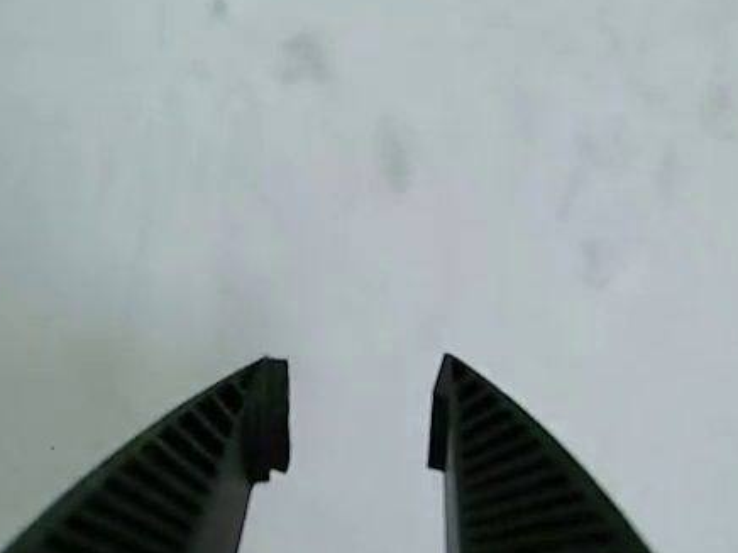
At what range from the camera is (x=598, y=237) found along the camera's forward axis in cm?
21.2

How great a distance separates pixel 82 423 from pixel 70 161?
0.08 m

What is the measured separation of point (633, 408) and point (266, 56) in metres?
0.14

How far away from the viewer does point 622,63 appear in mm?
226

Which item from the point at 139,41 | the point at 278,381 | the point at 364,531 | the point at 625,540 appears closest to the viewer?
the point at 625,540

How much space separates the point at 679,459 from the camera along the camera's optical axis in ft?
0.64

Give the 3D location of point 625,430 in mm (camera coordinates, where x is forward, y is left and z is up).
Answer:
(197, -64, -39)

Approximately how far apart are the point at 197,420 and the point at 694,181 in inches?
6.27

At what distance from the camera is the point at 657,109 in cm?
22.1

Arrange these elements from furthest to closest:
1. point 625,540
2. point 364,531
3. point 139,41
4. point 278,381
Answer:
point 139,41 > point 364,531 > point 278,381 > point 625,540

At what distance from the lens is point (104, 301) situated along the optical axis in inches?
8.47

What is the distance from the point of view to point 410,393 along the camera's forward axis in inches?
8.01

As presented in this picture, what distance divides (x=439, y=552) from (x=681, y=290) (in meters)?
0.09

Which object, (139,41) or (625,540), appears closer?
(625,540)

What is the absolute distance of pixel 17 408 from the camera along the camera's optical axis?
0.684 feet

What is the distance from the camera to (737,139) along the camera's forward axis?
0.711 ft

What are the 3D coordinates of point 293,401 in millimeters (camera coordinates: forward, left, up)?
(204, 20, -34)

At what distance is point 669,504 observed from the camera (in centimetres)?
19.2

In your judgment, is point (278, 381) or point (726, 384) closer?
point (278, 381)

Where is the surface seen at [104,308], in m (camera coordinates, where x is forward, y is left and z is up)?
(0.215, 0.076, -0.009)

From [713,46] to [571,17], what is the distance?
0.133ft

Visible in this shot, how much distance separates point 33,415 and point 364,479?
9.4 cm
